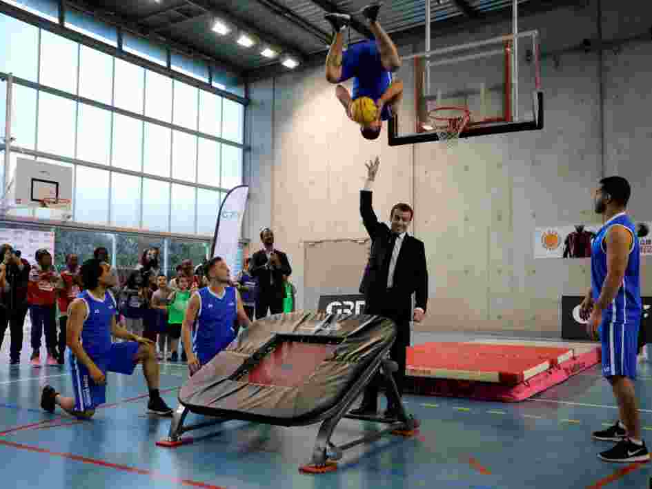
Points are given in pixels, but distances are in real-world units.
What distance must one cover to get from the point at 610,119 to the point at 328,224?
7955mm

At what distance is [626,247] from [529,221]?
11707mm

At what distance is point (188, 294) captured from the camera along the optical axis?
8.97 m

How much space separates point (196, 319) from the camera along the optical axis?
5.04 m

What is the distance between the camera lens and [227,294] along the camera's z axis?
5.13 metres

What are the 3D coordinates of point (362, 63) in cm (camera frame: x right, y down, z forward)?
(35, -173, 572)

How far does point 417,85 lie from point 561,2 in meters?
7.28

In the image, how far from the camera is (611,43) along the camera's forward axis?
14.3 meters

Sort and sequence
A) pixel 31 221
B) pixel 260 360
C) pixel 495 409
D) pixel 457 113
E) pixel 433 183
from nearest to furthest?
1. pixel 260 360
2. pixel 495 409
3. pixel 457 113
4. pixel 31 221
5. pixel 433 183

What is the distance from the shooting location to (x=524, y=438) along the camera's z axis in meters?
4.18

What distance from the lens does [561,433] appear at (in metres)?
4.31

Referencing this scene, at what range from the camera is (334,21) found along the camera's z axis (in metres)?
4.94

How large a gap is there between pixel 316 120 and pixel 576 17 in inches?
297

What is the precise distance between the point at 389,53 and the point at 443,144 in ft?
36.6

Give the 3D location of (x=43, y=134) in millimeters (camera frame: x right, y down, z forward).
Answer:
(-6639, -2591, 14027)

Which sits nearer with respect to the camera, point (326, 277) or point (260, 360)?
point (260, 360)

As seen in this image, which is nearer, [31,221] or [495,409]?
[495,409]

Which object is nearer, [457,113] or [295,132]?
[457,113]

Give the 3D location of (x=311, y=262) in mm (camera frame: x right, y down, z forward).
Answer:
(-435, 539, 17953)

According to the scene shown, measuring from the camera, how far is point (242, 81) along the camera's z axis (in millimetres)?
19795

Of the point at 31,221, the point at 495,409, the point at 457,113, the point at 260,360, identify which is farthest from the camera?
the point at 31,221

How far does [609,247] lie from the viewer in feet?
11.7

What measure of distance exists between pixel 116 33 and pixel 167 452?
48.3ft
